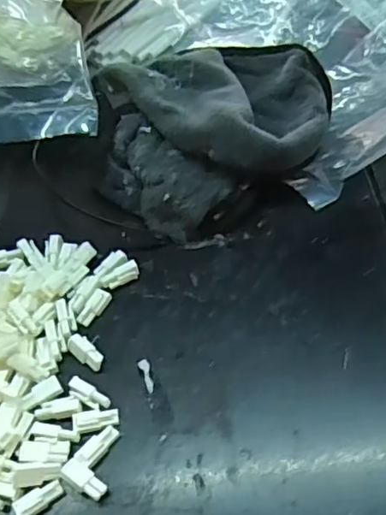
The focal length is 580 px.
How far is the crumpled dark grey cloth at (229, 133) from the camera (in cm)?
42.5
